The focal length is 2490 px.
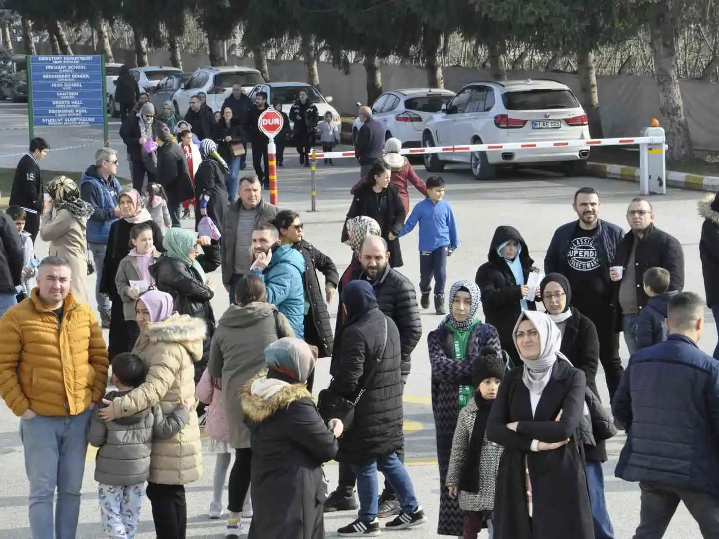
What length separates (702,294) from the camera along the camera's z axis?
2548 centimetres

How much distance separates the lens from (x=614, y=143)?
131 feet

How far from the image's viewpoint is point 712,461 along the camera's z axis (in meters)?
11.0

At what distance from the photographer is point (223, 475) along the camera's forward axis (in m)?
14.1

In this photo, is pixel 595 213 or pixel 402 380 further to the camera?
pixel 595 213

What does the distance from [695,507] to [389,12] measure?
4608 centimetres

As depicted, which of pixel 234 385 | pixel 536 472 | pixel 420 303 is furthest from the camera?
pixel 420 303

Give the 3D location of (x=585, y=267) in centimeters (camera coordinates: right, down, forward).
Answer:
(156, -1, 1710)

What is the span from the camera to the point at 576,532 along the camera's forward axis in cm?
1085

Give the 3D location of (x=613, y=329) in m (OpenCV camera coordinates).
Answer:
(1.74, 0.41, 17.08)

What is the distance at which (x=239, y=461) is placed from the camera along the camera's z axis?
1363 cm

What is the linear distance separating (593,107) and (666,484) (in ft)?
138

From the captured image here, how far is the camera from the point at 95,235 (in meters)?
23.5

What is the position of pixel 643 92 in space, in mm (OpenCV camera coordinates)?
(6408, -4010, 56168)

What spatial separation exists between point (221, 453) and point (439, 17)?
3810cm

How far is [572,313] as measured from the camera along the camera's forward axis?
46.6ft

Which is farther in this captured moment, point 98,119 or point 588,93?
point 588,93

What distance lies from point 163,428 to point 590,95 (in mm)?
41283

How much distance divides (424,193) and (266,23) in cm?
4208

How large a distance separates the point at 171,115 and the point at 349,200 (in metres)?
3.36

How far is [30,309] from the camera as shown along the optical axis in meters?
12.5

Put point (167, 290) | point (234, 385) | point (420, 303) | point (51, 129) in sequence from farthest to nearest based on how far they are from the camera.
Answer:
point (51, 129), point (420, 303), point (167, 290), point (234, 385)

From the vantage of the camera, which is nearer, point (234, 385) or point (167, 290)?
point (234, 385)
